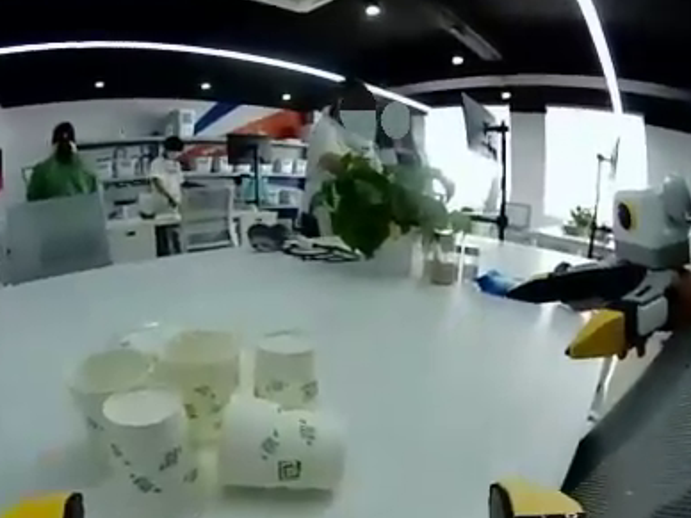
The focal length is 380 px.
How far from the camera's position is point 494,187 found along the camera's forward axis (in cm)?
230.0

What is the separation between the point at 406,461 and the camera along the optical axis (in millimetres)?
280

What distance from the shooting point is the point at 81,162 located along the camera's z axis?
1935 mm

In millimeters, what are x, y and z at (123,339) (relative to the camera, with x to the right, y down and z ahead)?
(-224, 76, 328)

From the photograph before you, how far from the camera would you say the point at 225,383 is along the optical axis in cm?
27.6

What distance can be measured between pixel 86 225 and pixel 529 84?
539.8 centimetres

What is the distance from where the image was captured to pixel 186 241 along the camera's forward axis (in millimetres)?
2914

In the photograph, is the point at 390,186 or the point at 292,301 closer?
the point at 292,301

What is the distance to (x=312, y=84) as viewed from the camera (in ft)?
19.855

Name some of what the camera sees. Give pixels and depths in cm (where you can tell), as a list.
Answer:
- potted plant [374, 203]: 85.2 cm
- round white table [437, 426]: 33.4 cm
- small glass [442, 266]

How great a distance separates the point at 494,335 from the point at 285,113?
21.522 feet

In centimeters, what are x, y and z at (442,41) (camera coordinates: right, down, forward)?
(132.9, -280.7, 416.5)

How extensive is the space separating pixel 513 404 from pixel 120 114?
18.662 ft

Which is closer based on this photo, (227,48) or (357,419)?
(357,419)

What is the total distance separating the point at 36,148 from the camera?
3.435 m

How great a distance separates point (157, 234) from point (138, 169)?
7.973ft

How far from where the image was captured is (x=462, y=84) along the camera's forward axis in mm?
5094
